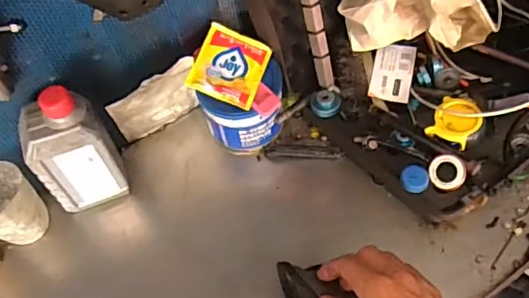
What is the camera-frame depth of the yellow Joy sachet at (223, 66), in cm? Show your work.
Edges: (246, 36), (217, 100)
Physical span across the view ≈ 8.3 cm
Span in pixels = √((246 − 217)² + (100 − 36)²) = 70 px
Focal length ≈ 530 px
Distance = focal length × physical span ÷ span in pixels = 530 × 8.3 ÷ 70 = 62.8 cm
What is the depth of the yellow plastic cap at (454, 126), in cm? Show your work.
Edges: (469, 99), (445, 140)
Physical span across the view ≈ 5.5 cm
Span in pixels = √((469 − 445)² + (140 − 99)²) = 48 px
Distance = focal length × physical span ÷ span in pixels = 530 × 5.5 ÷ 48 = 60.7 cm
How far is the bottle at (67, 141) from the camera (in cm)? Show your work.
Edges: (43, 89), (107, 201)
Physical span across the view ≈ 14.7 cm
Span in pixels = √((107 − 43)² + (201 − 89)²) = 129 px
Distance = focal length × physical span ÷ span in pixels = 530 × 14.7 ÷ 129 = 60.4 cm
